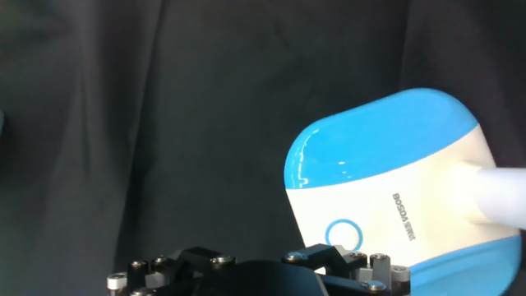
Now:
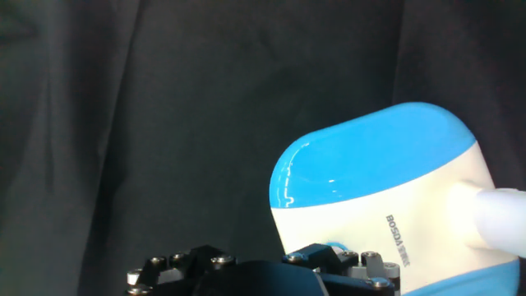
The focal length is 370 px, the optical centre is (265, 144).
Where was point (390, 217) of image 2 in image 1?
[396, 195]
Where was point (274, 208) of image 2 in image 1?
[288, 189]
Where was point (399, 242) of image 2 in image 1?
[404, 219]
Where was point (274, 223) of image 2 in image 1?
[289, 203]
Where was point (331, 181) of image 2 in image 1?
[341, 163]
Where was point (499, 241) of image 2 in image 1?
[497, 215]
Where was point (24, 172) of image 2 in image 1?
[62, 158]
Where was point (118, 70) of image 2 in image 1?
[144, 64]
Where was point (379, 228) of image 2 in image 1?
[386, 206]
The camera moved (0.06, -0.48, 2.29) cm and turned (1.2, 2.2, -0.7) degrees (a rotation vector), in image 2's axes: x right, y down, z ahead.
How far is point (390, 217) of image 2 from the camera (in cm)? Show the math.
In image 1: (396, 195)
Lens distortion: small
Corrected for the turn = (396, 195) rotated by (-1.2, -2.2, 0.7) degrees = (380, 204)
Shift in y = 204 - 217 = -13 px
Pixels from centre = 204 - 144 = 60 px
Depth = (focal length · move down - pixels from centre · move ahead) / shift = (370 · (-0.48) - 60 · 2.29) / (-13) = (-177.6 - 137.4) / (-13) = -315 / (-13) = 24.2 cm
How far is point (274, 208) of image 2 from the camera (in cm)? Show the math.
In image 1: (288, 189)
Lens distortion: small
Corrected for the turn = (288, 189) rotated by (-1.2, -2.2, 0.7) degrees = (273, 197)
Shift in y = 197 - 208 = -11 px
Pixels from centre = 197 - 144 = 53 px
Depth = (focal length · move down - pixels from centre · move ahead) / shift = (370 · (-0.48) - 53 · 2.29) / (-11) = (-177.6 - 121.37) / (-11) = -298.97 / (-11) = 27.2 cm
